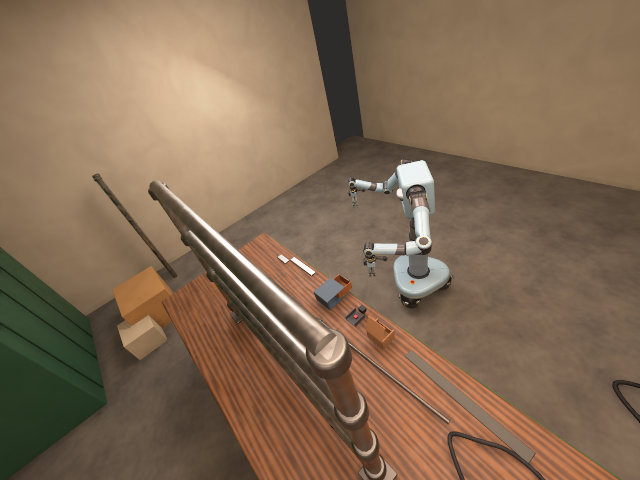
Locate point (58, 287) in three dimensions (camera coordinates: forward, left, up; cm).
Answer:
(338.3, 299.0, -54.3)

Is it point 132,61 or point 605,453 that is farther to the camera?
point 132,61

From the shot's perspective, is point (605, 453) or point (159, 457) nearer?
point (605, 453)

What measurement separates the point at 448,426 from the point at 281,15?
4634mm

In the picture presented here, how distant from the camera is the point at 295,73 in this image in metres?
4.26

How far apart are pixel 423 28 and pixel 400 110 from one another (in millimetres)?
1176

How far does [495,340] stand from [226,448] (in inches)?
87.41

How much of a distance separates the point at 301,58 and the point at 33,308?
4.25 m

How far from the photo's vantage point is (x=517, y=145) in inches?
151.20

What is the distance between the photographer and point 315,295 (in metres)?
1.98

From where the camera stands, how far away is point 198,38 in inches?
131.79

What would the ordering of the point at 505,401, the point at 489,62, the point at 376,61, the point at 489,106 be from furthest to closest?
the point at 376,61
the point at 489,106
the point at 489,62
the point at 505,401

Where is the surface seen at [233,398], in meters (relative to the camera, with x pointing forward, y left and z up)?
(1.638, 0.479, -0.878)

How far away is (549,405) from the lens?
6.409 ft

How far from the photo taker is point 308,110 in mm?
4636

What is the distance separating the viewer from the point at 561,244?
289.3 cm

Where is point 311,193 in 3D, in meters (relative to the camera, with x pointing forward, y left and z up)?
(4.689, 0.135, 0.737)

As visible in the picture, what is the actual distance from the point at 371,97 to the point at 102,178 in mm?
4217

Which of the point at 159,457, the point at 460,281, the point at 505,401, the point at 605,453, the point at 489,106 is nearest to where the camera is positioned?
the point at 505,401

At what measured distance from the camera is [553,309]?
7.967ft

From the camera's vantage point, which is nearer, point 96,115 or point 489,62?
point 96,115

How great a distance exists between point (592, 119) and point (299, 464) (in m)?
4.18

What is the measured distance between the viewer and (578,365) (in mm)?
2089
